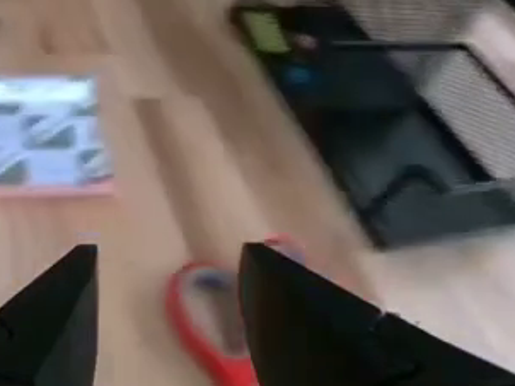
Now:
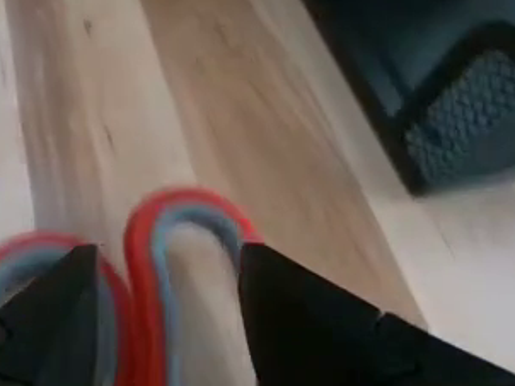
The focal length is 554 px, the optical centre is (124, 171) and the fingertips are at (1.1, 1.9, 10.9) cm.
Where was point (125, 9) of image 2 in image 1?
[211, 139]
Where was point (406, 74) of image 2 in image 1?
[367, 185]
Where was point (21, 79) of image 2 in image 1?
[163, 177]
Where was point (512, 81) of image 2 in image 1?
[425, 192]
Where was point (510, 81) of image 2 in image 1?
[424, 192]
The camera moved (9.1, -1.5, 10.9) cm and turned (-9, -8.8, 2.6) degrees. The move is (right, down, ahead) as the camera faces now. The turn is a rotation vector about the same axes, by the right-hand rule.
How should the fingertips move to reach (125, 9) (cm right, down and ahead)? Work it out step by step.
In image 1: (211, 139)
Lens distortion: small
Without the rotation = (211, 139) rotated by (9, 8.8, -2.6) degrees = (301, 41)
Parallax in x = 301 - 125 = 176 px
Pixels from centre = 301 - 124 = 177 px
Depth = (focal length * move right - pixels from centre * move ahead) / parallax = (554 * 9.1 - 177 * 10.9) / 176 = (5041.4 - 1929.3) / 176 = 3112.1 / 176 = 17.7 cm
Right of the camera = (x - centre x) * depth / focal length = (125 - 124) * 17.7 / 554 = 0.0 cm
Down from the camera = (y - centre y) * depth / focal length = (9 - 171) * 17.7 / 554 = -5.2 cm
From the fingertips = (right, down, depth) - fingertips = (0.0, -5.2, 17.7) - (1.1, 1.9, 10.9) = (-1.1, -7.1, 6.8) cm
Between the fingers? no
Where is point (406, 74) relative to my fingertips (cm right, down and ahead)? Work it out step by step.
In image 1: (367, 185)
Lens distortion: small
Without the rotation = (367, 185) rotated by (9, 8.8, -2.6) degrees = (478, 81)
Parallax in x = 478 - 406 = 72 px
Pixels from centre = 478 - 124 = 354 px
Depth = (focal length * move right - pixels from centre * move ahead) / parallax = (554 * 9.1 - 354 * 10.9) / 72 = (5041.4 - 3858.6) / 72 = 1182.8 / 72 = 16.4 cm
Right of the camera = (x - centre x) * depth / focal length = (406 - 124) * 16.4 / 554 = 8.3 cm
Down from the camera = (y - centre y) * depth / focal length = (74 - 171) * 16.4 / 554 = -2.9 cm
From the fingertips = (right, down, depth) - fingertips = (8.3, -2.9, 16.4) - (1.1, 1.9, 10.9) = (7.2, -4.8, 5.5) cm
Between the fingers? no
